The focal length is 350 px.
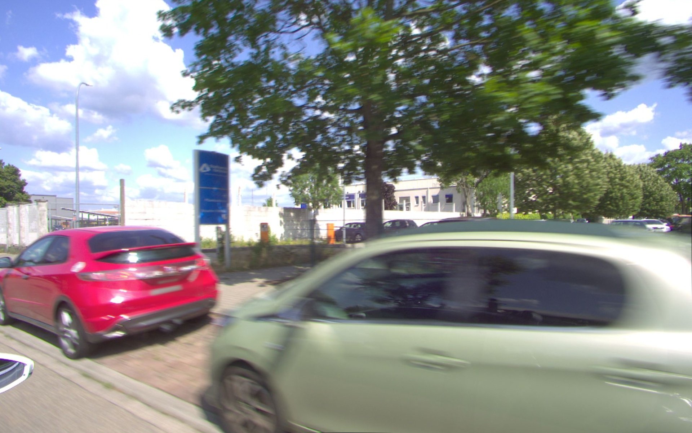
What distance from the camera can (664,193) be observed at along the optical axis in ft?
142

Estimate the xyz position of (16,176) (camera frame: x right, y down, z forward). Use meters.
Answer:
(-60.06, -8.05, 64.43)

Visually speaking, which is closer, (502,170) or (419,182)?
(502,170)

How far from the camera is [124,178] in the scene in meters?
17.7

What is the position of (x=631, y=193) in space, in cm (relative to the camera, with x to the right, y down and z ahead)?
(2677, -271, 3324)

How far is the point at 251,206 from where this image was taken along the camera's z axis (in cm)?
2313

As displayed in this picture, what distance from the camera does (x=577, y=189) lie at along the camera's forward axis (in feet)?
67.3

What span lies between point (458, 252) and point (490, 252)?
6.3 inches

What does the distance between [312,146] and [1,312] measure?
755 cm

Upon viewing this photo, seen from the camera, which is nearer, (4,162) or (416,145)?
(416,145)

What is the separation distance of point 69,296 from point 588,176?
931 inches

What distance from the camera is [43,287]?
14.4ft

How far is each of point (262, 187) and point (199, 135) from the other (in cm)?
253

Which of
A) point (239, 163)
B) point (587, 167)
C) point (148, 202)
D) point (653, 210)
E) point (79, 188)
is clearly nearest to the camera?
point (239, 163)

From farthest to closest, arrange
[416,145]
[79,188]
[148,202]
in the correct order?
[148,202], [79,188], [416,145]

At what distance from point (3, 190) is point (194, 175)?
7609 cm

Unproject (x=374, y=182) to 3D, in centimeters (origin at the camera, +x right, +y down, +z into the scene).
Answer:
(67, -95, 855)

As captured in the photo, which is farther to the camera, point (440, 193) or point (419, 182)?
point (419, 182)

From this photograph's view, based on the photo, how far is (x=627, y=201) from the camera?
3174 cm

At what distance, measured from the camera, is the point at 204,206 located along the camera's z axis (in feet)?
32.1

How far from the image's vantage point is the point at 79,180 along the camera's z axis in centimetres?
1675

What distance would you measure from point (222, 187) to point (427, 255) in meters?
9.22

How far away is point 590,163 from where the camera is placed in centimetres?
2070
